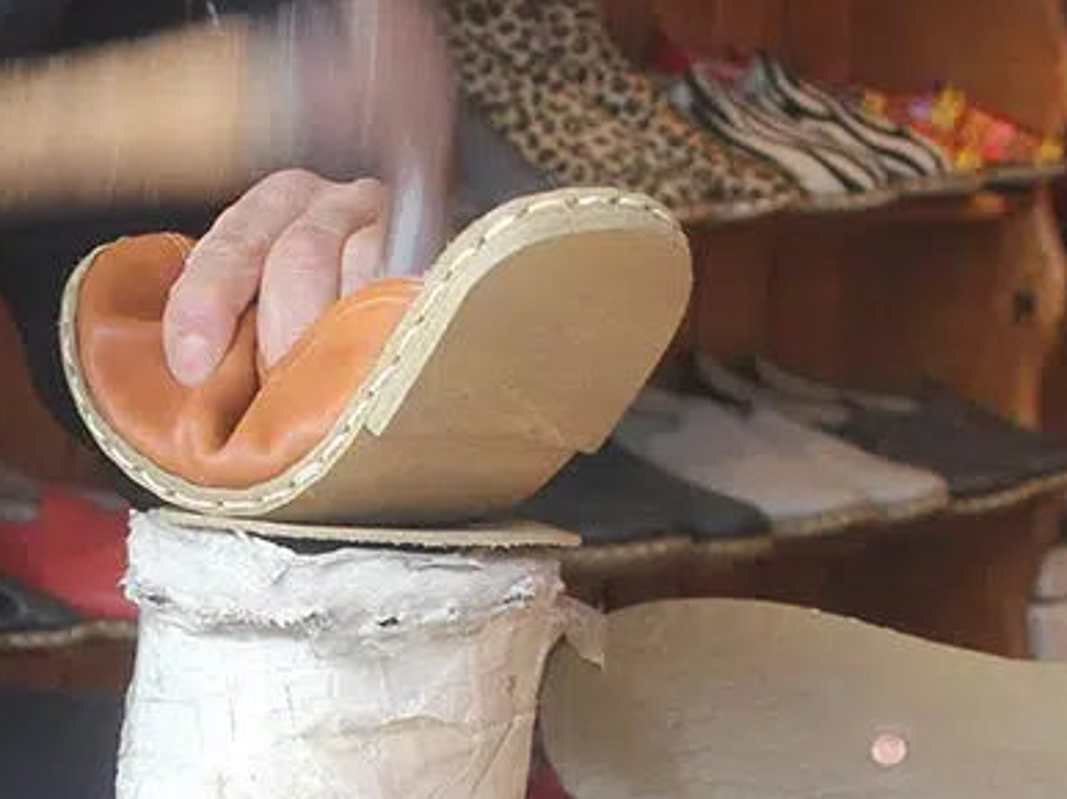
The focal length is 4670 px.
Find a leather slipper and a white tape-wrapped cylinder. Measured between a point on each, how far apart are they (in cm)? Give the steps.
Leather slipper: pixel (392, 373), depth ≈ 112.1 cm
White tape-wrapped cylinder: pixel (321, 797), depth ≈ 117.4 cm
Offset across the image ≈ 10.5 cm
Depth offset = 117.4 - 112.1 = 5.3 cm
Total distance = √(offset across the image² + depth offset²) = √(10.5² + 5.3²) = 11.8 cm
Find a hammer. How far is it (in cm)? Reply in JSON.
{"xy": [81, 122], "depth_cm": 117.6}
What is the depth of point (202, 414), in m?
1.192
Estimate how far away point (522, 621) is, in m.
1.199
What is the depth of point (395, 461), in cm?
114.8
